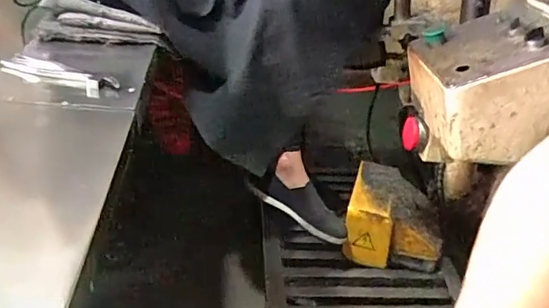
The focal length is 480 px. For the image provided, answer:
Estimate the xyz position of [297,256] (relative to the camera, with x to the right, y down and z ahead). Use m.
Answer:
(0.053, 0.241, 1.140)

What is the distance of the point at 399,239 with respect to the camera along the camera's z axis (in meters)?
1.089

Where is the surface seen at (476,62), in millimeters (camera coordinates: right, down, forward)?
(320, -145, 767)

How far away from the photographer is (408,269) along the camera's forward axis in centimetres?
110.9

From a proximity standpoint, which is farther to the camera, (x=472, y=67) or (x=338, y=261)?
(x=338, y=261)

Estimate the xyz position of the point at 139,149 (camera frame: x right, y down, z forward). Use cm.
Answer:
(-27.7, -0.9, 99.7)

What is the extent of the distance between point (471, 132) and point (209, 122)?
20.07 inches

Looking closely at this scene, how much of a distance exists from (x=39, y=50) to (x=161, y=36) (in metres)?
0.218

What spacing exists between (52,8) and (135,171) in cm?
35.2

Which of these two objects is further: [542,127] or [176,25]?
[176,25]

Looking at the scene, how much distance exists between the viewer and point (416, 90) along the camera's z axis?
0.907 meters

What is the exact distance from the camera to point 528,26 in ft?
2.593

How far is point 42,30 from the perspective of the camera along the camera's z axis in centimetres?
87.6

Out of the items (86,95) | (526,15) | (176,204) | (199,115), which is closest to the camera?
(86,95)

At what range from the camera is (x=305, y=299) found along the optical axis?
3.393ft

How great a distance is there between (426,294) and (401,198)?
21.8 centimetres

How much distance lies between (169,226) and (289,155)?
0.313 m

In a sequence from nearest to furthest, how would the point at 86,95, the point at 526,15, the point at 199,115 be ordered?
the point at 86,95 < the point at 526,15 < the point at 199,115

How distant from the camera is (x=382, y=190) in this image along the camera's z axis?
1145mm

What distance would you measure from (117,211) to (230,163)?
26.3 centimetres

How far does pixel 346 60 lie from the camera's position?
1093mm

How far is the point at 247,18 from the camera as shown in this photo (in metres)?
1.018

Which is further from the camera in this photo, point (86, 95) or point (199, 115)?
point (199, 115)
